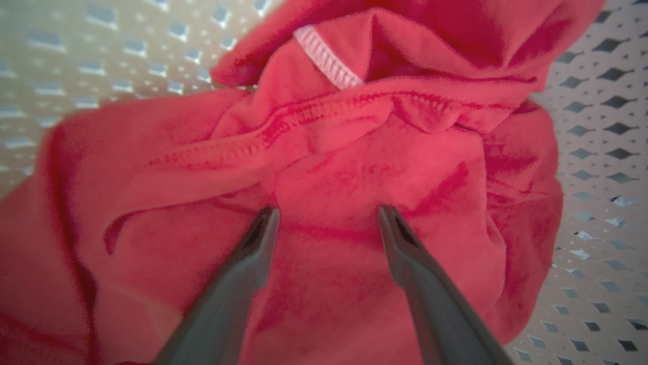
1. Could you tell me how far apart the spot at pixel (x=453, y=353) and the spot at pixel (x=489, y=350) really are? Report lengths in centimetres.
0.8 centimetres
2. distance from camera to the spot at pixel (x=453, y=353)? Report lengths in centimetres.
5.5 centimetres
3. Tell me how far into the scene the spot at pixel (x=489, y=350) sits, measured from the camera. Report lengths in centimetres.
5.2 centimetres
